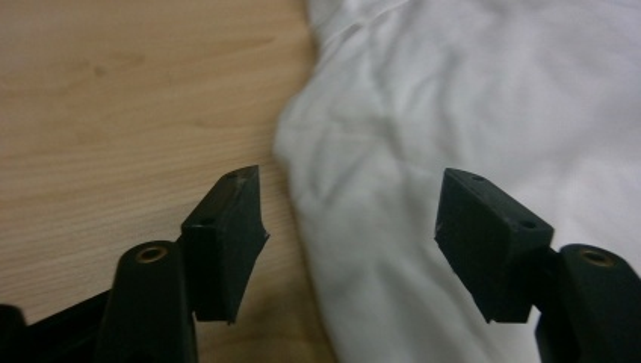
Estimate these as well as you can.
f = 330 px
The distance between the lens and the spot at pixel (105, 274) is 120 mm.
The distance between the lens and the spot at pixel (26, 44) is 168 mm.
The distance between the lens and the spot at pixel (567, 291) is 61 mm.
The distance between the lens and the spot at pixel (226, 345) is 115 mm.
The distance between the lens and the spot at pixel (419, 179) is 159 mm.
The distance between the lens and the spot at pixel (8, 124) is 144 mm.
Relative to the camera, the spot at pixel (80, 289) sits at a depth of 116 mm.
